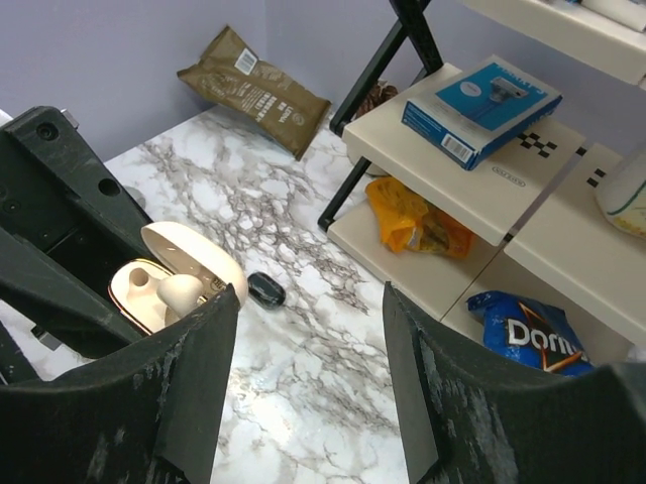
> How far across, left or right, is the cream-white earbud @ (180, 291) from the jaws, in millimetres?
46 millimetres left
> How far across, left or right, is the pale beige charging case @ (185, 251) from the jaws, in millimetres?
48 millimetres left
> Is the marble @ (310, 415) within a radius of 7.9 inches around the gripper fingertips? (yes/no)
no
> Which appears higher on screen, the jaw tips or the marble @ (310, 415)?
the jaw tips
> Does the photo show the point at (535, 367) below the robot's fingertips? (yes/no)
yes
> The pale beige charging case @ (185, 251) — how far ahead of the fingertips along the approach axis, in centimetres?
about 1.6 centimetres
